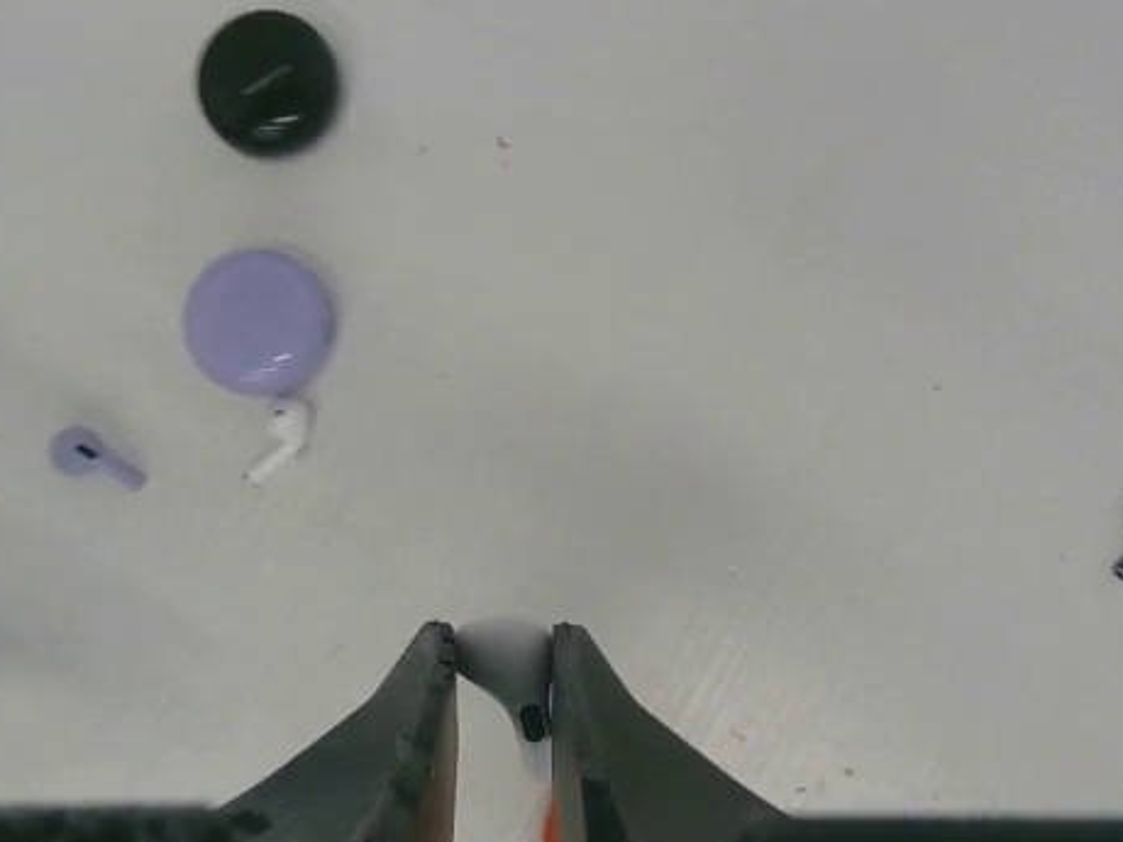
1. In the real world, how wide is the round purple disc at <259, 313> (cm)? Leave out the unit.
4.9
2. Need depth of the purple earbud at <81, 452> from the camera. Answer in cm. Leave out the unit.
31.8
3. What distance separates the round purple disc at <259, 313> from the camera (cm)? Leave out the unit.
31.2
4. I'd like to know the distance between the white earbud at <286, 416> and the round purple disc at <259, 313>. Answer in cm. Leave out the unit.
3.5
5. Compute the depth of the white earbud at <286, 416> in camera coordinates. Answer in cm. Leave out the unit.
32.0
